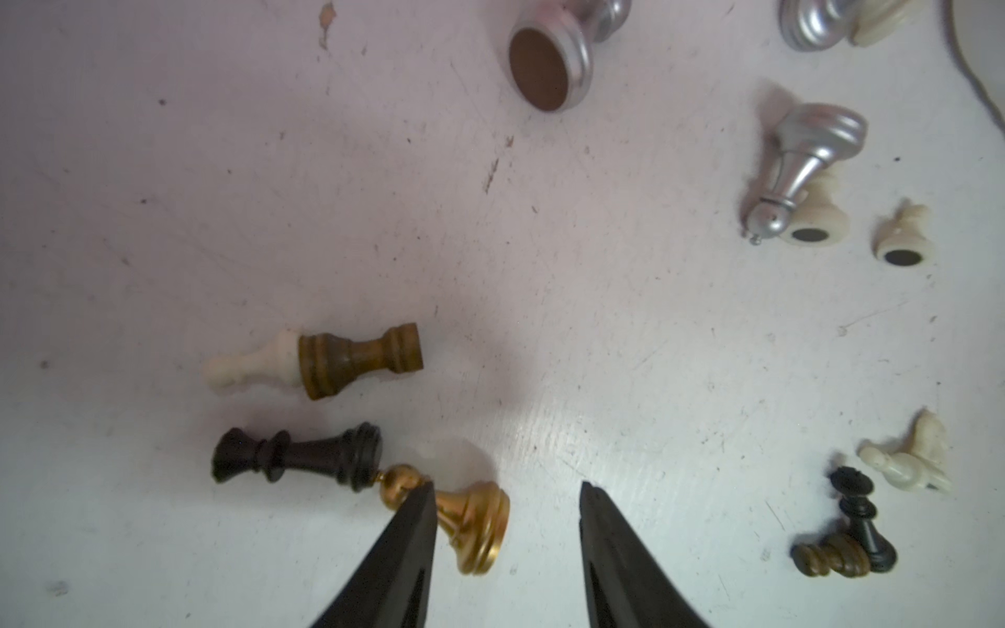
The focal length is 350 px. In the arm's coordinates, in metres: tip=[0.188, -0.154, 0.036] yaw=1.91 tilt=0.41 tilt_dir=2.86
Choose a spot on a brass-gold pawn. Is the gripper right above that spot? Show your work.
Brass-gold pawn: pixel (472, 522)
Where the gripper would land: (484, 452)
Offset right in the picture ≈ -0.006 m
Offset up in the picture ≈ -0.014 m
Picture right, in the arm's axes = (cos(yaw), sin(yaw)) = (cos(1.91), sin(1.91)) = (-0.333, 0.943)
Picture up, in the arm's axes = (-sin(yaw), cos(yaw)) = (-0.943, -0.333)
Move = offset right * picture right + offset up * picture up = -0.006 * (-0.333, 0.943) + (-0.014) * (-0.943, -0.333) = (0.015, -0.001) m
Goal = tip + move = (0.188, -0.154) + (0.015, -0.001) = (0.203, -0.155) m
Length of the move = sqrt(0.015^2 + (-0.001)^2) = 0.015 m
Lined up (within 0.02 m)? 0.015 < 0.02, so yes
